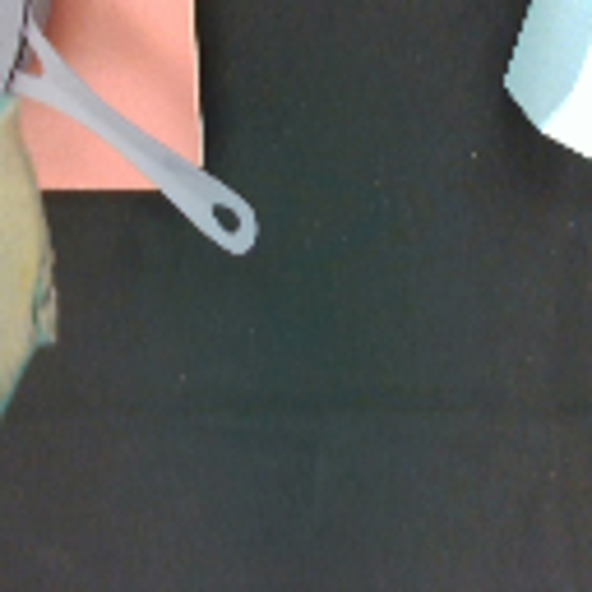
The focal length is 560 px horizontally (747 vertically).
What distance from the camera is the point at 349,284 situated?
0.32 m

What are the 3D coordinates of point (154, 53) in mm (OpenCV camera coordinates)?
(-68, -90, 275)

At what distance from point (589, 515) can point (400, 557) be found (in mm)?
124

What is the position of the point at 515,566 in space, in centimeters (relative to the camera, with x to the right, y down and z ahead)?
(14.8, 13.4, 38.2)

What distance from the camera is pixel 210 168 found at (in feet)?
0.99

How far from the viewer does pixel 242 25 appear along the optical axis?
28.3 cm

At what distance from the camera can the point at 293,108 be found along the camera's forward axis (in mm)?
294

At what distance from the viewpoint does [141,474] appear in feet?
1.18

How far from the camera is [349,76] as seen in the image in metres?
0.29

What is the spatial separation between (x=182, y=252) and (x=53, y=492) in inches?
5.96

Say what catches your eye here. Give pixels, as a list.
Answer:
- pot handle (164, 164)

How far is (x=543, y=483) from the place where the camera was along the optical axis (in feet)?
1.19

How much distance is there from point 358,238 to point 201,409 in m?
0.12

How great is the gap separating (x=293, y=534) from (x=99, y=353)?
15.2cm

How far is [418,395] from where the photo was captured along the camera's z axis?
34.1 cm
